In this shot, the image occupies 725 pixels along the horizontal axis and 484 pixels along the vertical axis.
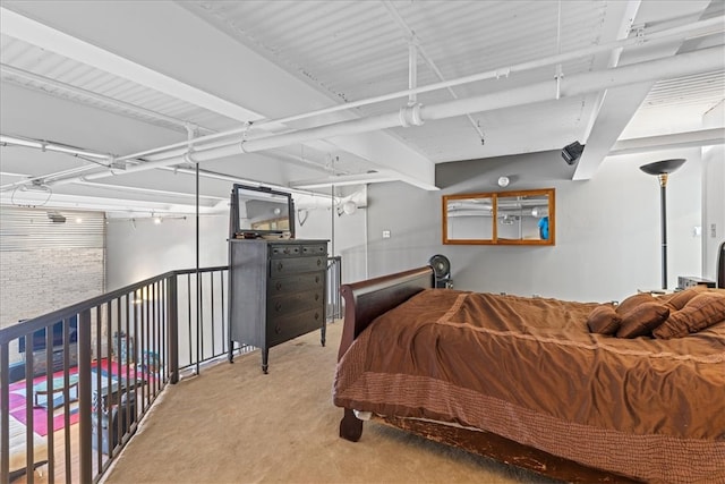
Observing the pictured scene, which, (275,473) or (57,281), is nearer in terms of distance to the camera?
(275,473)

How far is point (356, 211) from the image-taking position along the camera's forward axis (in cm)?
605

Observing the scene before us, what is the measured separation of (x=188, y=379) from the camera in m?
3.10

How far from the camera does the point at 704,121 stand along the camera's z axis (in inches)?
139

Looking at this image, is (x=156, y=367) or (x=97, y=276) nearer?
(x=156, y=367)

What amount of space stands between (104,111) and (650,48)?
4137 mm

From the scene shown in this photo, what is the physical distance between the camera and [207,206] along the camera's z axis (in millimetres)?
7242

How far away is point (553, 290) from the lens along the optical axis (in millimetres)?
4762

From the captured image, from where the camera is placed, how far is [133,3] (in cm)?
159

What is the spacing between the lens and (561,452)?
1557 millimetres

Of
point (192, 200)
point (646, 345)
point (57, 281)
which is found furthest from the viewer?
point (57, 281)

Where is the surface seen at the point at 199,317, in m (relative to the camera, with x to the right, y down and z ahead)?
(-1.55, 0.72, 3.38)

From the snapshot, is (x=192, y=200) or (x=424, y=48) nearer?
(x=424, y=48)

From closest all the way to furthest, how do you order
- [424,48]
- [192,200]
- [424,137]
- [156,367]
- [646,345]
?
1. [646,345]
2. [424,48]
3. [156,367]
4. [424,137]
5. [192,200]

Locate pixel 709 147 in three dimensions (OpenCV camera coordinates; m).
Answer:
(3.61, -0.98, 3.70)

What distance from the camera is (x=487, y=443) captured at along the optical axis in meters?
1.79

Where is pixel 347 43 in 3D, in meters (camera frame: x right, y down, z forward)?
(-0.09, -1.16, 2.08)

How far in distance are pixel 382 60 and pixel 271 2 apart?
0.80 m

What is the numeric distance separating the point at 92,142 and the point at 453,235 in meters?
4.48

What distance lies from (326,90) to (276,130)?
0.50m

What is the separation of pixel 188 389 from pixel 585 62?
3.75 meters

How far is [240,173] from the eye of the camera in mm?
4867

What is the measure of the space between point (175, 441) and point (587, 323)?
2610mm
